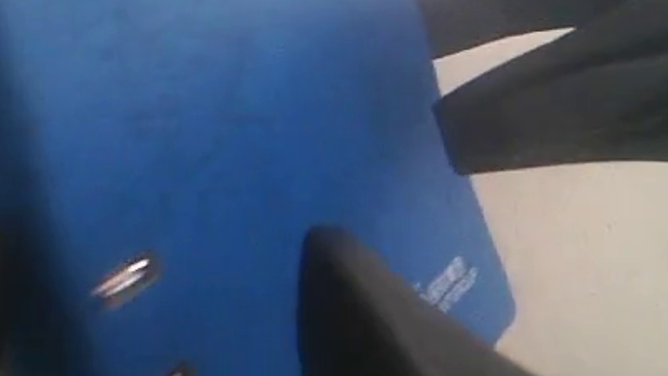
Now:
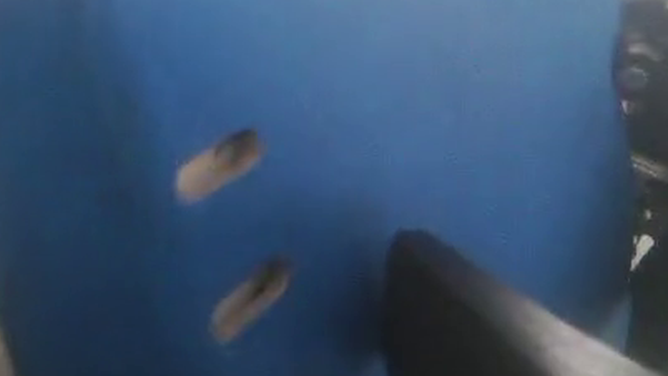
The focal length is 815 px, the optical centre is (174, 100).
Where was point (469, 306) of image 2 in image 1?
on the gripper
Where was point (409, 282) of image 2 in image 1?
on the gripper
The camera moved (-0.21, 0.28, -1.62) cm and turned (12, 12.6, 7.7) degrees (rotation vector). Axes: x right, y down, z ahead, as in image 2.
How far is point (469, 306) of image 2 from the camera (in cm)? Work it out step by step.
Same point in image 1: it moves with the camera, so can't triangulate
Depth: about 9.6 cm
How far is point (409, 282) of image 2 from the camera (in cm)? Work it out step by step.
Same point in image 1: it moves with the camera, so can't triangulate
Depth: about 11.3 cm
